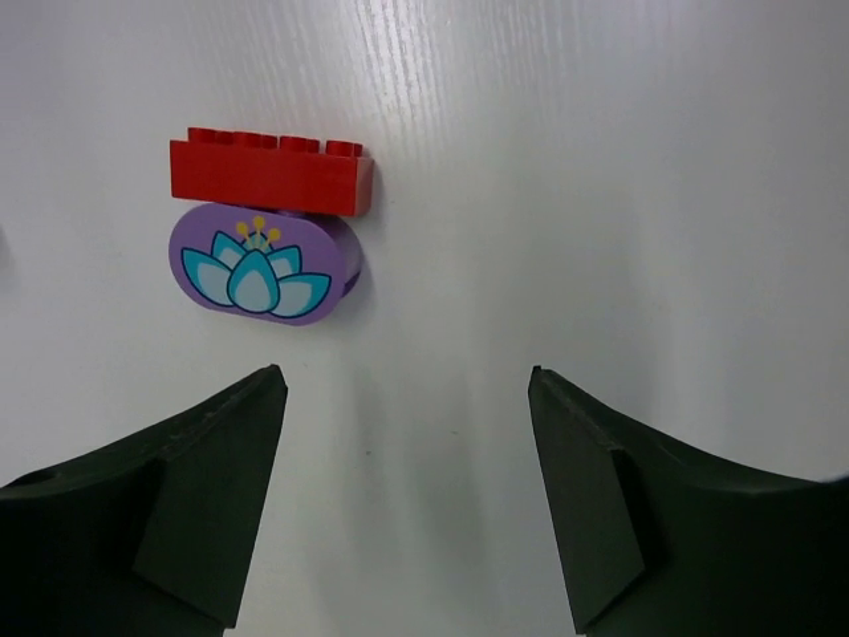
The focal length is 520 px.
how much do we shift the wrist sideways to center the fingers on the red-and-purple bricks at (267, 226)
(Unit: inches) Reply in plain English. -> The lateral shift required before the jaws line up with the red-and-purple bricks at (267, 226) is 1.9 inches to the left.
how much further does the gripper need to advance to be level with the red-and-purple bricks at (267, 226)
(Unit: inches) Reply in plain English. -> Along where the gripper points, the separation between its tips and the red-and-purple bricks at (267, 226) is 2.2 inches.
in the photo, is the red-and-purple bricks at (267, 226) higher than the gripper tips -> Yes.
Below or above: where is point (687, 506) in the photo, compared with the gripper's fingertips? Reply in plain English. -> In the photo, point (687, 506) is below the gripper's fingertips.
